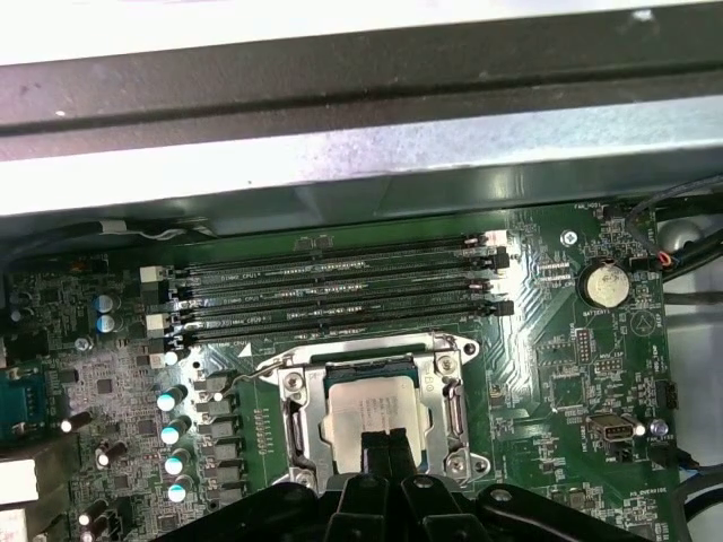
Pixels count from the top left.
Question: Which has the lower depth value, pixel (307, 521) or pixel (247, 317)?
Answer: Pixel (307, 521), I think.

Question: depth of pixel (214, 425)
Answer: The depth is 0.199 m.

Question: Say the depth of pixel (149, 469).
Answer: Somewhere near 0.205 m.

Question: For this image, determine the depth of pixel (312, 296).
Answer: About 0.205 m.

